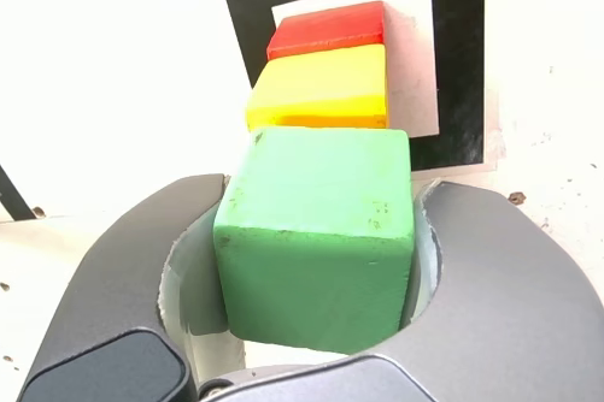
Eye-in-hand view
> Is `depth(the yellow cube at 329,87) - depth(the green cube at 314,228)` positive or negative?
positive
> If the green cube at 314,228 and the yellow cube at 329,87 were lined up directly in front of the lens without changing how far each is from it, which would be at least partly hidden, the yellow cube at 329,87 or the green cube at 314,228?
the yellow cube
